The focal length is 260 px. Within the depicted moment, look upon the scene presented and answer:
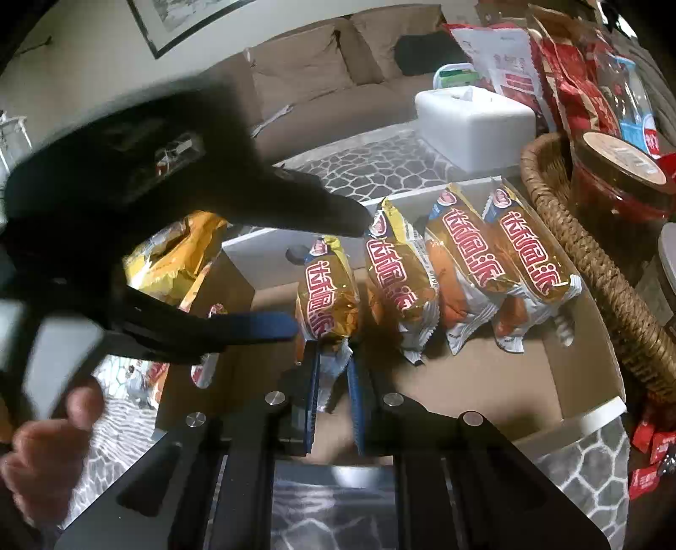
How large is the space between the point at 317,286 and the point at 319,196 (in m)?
0.068

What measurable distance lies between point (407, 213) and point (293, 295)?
5.02 inches

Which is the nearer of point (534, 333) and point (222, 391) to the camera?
point (534, 333)

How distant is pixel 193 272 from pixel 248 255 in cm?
8.8

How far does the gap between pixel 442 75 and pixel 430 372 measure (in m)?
0.446

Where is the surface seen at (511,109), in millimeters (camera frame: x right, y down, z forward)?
(201, -192, 191)

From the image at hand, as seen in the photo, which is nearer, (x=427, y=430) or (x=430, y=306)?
(x=427, y=430)

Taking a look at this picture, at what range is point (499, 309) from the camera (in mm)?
128

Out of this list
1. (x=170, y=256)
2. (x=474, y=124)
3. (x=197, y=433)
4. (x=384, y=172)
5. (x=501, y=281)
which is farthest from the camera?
(x=384, y=172)

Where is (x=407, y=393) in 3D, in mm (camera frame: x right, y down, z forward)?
(48, 72, 151)

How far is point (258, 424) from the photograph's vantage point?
67mm

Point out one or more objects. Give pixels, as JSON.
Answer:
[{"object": "box", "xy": [592, 351]}, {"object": "jar", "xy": [621, 177]}, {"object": "wicker basket", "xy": [592, 262]}]

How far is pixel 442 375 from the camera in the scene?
15.0 centimetres

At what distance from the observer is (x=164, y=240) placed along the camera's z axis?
27.7 cm

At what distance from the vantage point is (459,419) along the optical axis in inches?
2.67

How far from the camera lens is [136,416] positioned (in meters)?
0.208

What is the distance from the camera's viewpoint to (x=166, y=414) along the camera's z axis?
13.1 cm

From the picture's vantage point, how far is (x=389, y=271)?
0.463 feet
